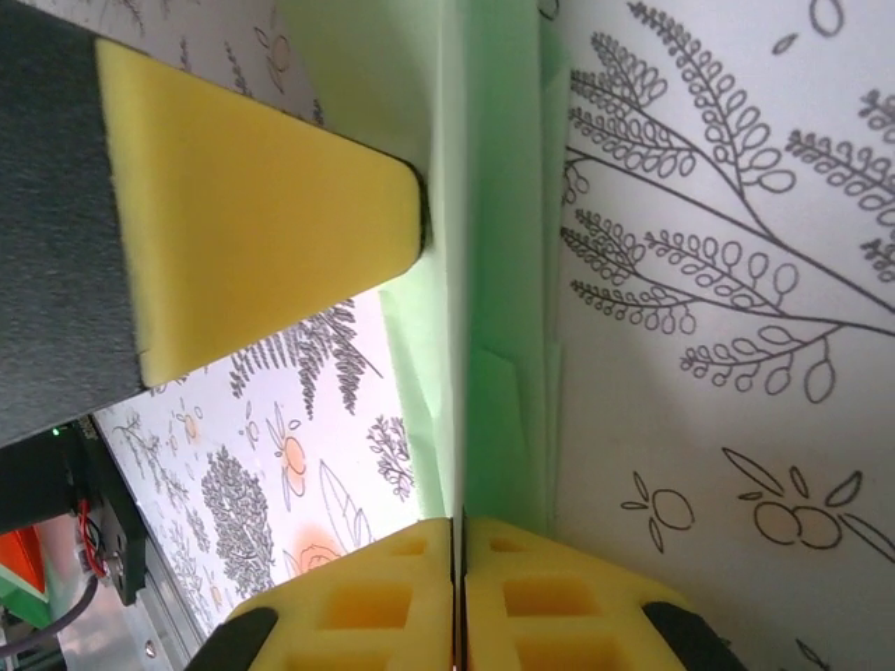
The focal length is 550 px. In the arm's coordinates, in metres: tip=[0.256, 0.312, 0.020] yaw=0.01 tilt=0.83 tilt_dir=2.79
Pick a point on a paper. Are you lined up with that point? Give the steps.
Paper: pixel (725, 290)
Going straight down, the gripper lands at: (490, 524)
Offset right in the image ≈ 0.038 m
Offset up in the image ≈ 0.045 m
Image right, in the arm's axes = (cos(yaw), sin(yaw)) = (cos(0.01), sin(0.01)) = (1.000, 0.010)
Image up, in the arm's axes = (-sin(yaw), cos(yaw)) = (-0.010, 1.000)
Move = offset right · image right + offset up · image up = 0.038 · (1.000, 0.010) + 0.045 · (-0.010, 1.000) = (0.038, 0.045) m
Target = tip + move = (0.256, 0.312) + (0.038, 0.045) = (0.294, 0.357) m
Distance to move = √(0.038² + 0.045²) = 0.059 m
Lined up (within 0.02 m)? 0.059 ≥ 0.02, so no
